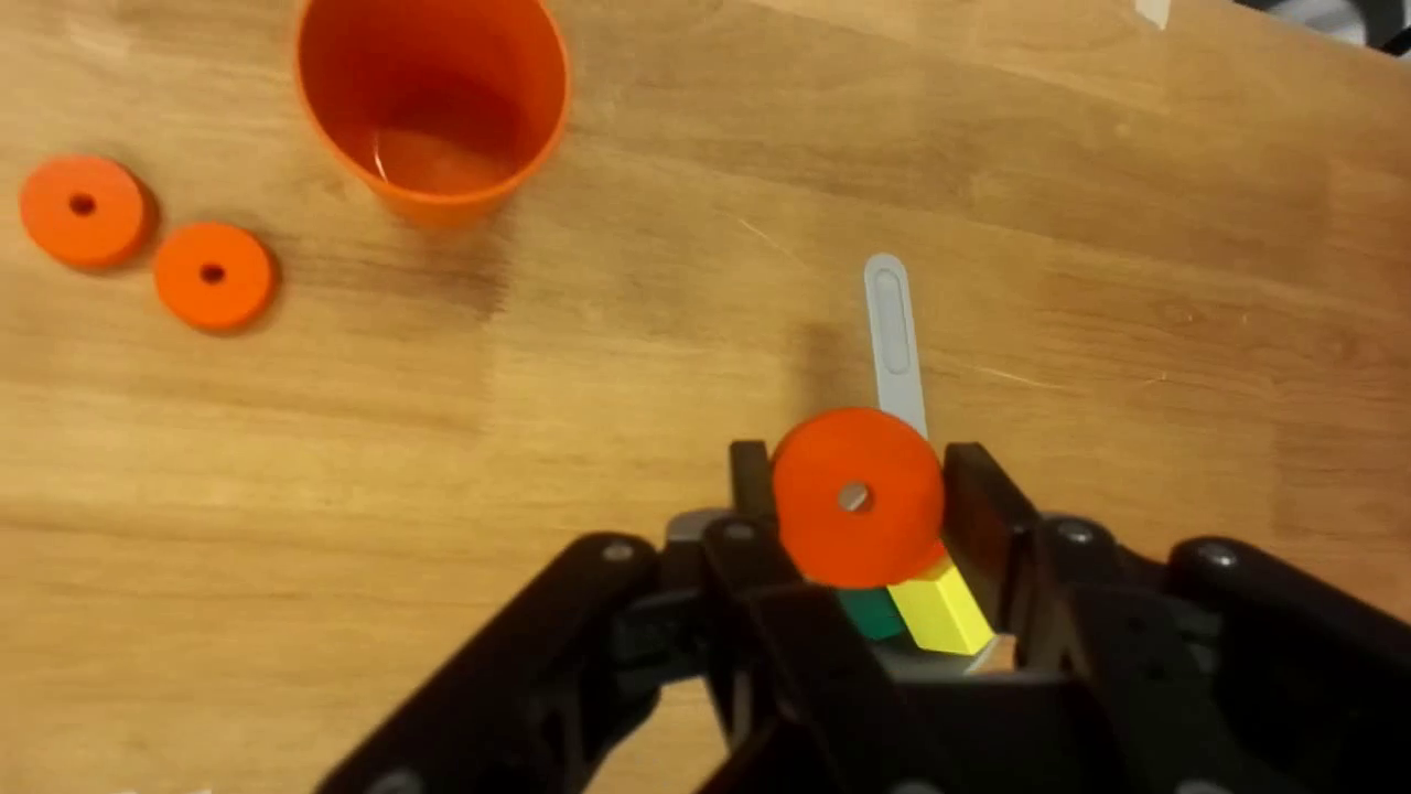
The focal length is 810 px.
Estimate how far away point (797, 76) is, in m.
0.364
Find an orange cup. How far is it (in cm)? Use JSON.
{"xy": [433, 75], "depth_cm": 30.1}
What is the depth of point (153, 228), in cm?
28.2
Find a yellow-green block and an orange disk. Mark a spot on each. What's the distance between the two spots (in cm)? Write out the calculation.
Yellow-green block: pixel (938, 608), depth ≈ 30.9 cm
Orange disk: pixel (860, 492), depth ≈ 16.7 cm
Gap in the image plane ≈ 8.2 cm
Depth gap = 30.9 - 16.7 = 14.2 cm
Distance = √(gap in the image plane² + depth gap²) = √(8.2² + 14.2²) = 16.4 cm
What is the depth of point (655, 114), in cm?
34.3
